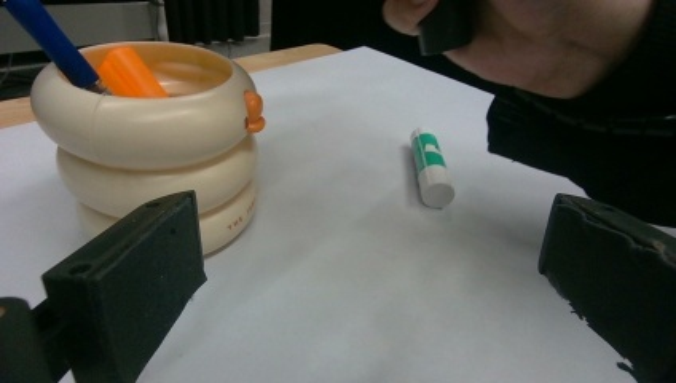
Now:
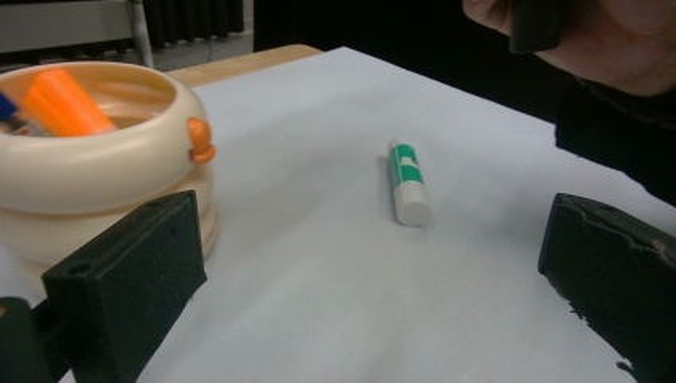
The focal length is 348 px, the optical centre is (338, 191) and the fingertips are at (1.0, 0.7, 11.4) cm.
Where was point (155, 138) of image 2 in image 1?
[213, 106]
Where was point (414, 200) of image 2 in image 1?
[439, 182]
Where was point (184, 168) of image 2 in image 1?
[239, 134]
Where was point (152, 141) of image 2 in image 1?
[210, 108]
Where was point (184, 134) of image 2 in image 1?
[240, 104]
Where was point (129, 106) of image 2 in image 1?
[183, 84]
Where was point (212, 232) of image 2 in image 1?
[252, 206]
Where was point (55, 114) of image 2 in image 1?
[122, 86]
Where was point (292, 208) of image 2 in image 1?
[323, 187]
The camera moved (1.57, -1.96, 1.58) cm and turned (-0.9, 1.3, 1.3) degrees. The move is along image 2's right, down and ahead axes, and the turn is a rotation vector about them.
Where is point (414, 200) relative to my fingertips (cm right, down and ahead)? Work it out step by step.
Match in image 1: (439, 182)
Lens distortion: small
Without the rotation = (439, 182) rotated by (0.9, -1.3, -1.3) degrees = (430, 174)
Disparity in y = 174 - 200 = -26 px
Pixels from centre = 174 - 191 = -17 px
Depth = (focal length * move down - pixels from centre * move ahead) / disparity = (348 * (-1.96) - (-17) * 1.58) / (-26) = (-682.08 - (-26.86)) / (-26) = -655.22 / (-26) = 25.2 cm
Right of the camera = (x - centre x) * depth / focal length = (414 - 338) * 25.2 / 348 = 5.5 cm
Down from the camera = (y - centre y) * depth / focal length = (200 - 191) * 25.2 / 348 = 0.7 cm
Offset = (right, down, depth) - fingertips = (5.5, 0.7, 25.2) - (1.0, 0.7, 11.4) = (4.5, 0.0, 13.8) cm
Would closing now pinch that exact spot? no
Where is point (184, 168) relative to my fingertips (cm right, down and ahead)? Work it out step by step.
Match in image 1: (239, 134)
Lens distortion: small
Without the rotation = (239, 134) rotated by (0.9, -1.3, -1.3) degrees = (229, 130)
Disparity in x = 229 - 184 = 45 px
Pixels from centre = 229 - 338 = -109 px
Depth = (focal length * move right - pixels from centre * move ahead) / disparity = (348 * 1.57 - (-109) * 1.58) / 45 = (546.36 - (-172.22)) / 45 = 718.58 / 45 = 16.0 cm
Right of the camera = (x - centre x) * depth / focal length = (184 - 338) * 16.0 / 348 = -7.1 cm
Down from the camera = (y - centre y) * depth / focal length = (168 - 191) * 16.0 / 348 = -1.1 cm
Offset = (right, down, depth) - fingertips = (-7.1, -1.1, 16.0) - (1.0, 0.7, 11.4) = (-8.1, -1.8, 4.6) cm
Would closing now pinch that exact spot? no
